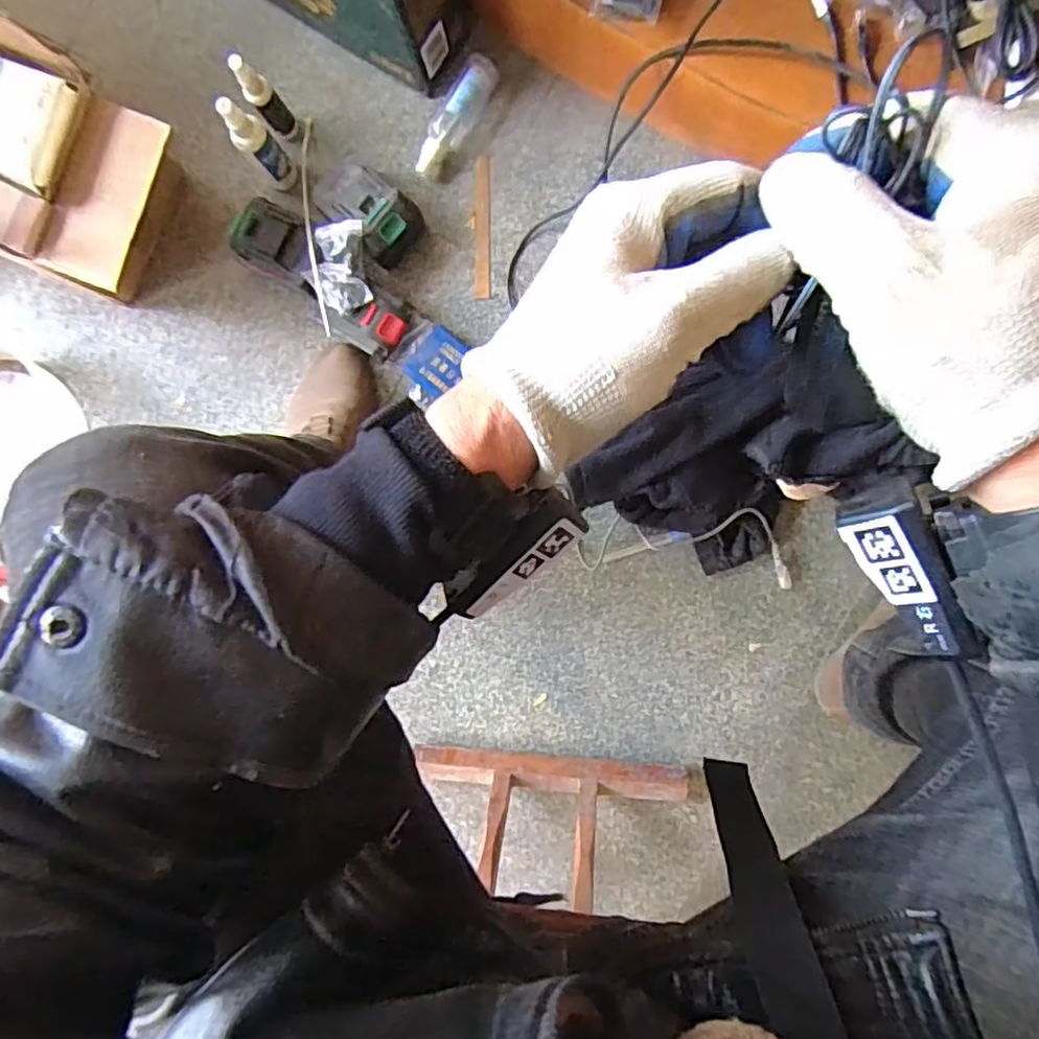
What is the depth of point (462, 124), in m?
0.727
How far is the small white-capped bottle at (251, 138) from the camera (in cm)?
70.8
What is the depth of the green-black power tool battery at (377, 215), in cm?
73.6
